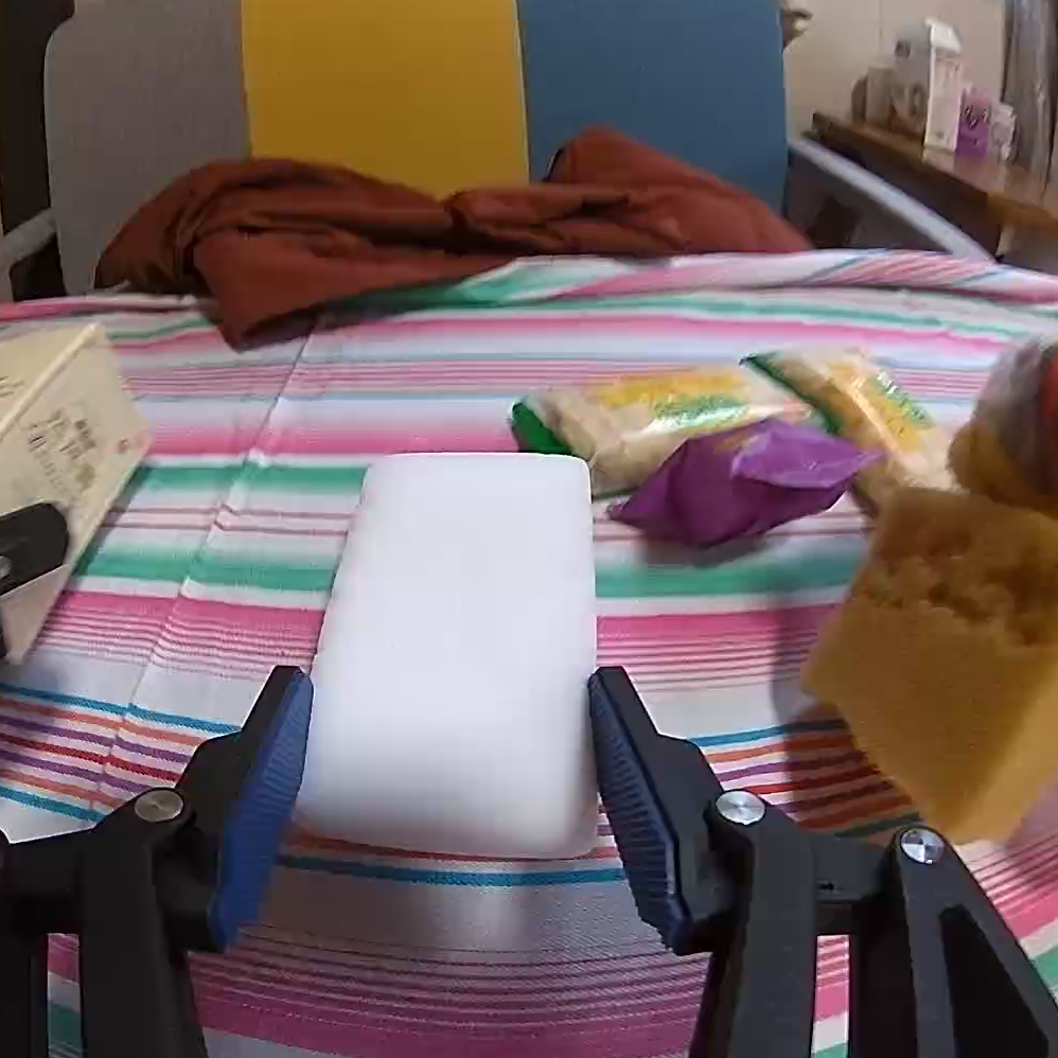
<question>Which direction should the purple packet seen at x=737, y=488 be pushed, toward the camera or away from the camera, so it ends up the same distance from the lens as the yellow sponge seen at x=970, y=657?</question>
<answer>toward the camera</answer>
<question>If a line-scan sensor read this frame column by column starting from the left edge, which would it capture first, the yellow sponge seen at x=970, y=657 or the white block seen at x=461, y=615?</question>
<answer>the white block</answer>
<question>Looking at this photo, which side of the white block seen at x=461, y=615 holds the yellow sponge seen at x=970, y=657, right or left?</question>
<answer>right</answer>
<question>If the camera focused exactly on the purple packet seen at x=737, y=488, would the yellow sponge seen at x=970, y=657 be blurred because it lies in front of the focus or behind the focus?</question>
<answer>in front of the focus</answer>
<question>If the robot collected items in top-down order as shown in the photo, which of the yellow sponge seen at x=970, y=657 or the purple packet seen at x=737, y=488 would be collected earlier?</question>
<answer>the purple packet</answer>
